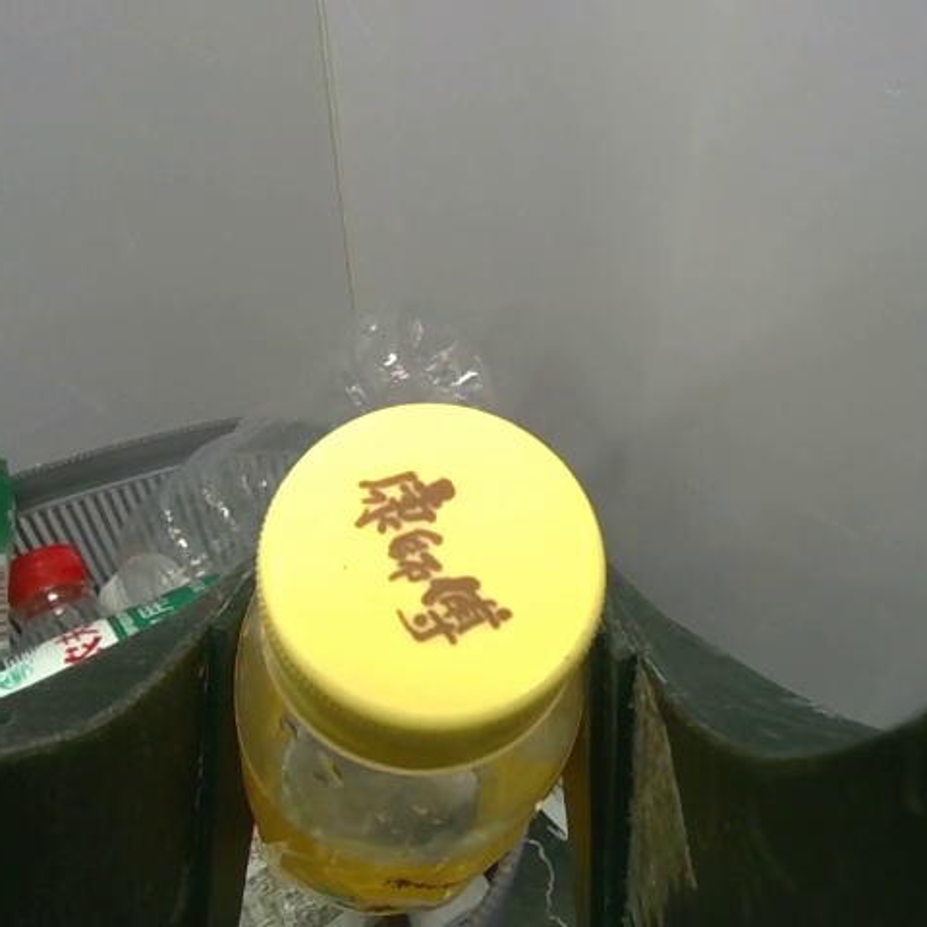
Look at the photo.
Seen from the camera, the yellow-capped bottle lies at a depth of 8.5 cm.
